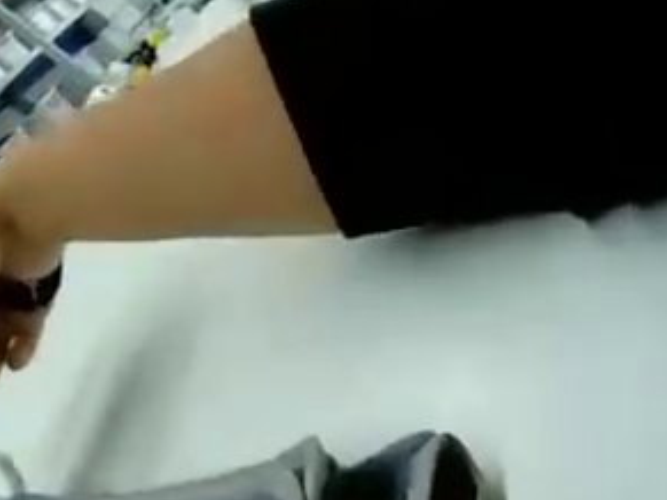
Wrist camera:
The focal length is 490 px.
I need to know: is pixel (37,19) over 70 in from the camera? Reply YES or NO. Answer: YES
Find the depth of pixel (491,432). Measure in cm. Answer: roughly 14.7 cm
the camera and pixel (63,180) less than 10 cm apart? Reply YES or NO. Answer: NO
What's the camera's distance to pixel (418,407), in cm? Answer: roughly 16.8 cm
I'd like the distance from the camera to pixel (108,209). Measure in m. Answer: roughly 0.191 m
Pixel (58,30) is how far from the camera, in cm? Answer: roughly 304.1 cm
